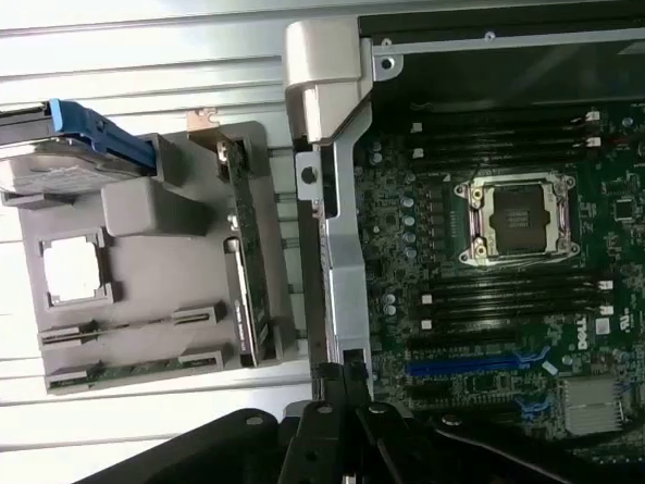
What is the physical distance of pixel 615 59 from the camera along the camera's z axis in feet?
0.820

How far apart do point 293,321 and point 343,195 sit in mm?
179

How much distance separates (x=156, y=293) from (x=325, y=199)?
0.208m

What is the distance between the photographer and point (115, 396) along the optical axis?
1.214 ft

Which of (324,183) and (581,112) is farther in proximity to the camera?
(581,112)

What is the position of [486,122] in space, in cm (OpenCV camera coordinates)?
(13.8, -10.0, 35.9)

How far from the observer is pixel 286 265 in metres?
0.376

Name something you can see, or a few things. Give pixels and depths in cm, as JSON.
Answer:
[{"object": "case", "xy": [338, 247], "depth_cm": 21.5}, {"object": "ram", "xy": [143, 369], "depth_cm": 35.4}, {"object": "tray", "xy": [153, 210], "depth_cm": 22.8}]

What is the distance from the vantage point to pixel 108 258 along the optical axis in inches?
14.06

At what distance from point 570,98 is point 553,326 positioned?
18.9 cm

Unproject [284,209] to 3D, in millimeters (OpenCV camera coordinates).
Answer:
(-34, -29, 378)

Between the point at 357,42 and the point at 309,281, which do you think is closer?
the point at 357,42

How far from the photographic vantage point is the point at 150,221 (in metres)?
0.226

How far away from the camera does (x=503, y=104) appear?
35.1 centimetres

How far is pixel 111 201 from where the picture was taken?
226mm

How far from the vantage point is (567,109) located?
35.8 cm

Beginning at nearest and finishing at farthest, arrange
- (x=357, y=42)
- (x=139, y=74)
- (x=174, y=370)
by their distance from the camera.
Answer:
(x=357, y=42), (x=174, y=370), (x=139, y=74)

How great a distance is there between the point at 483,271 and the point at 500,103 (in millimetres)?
138
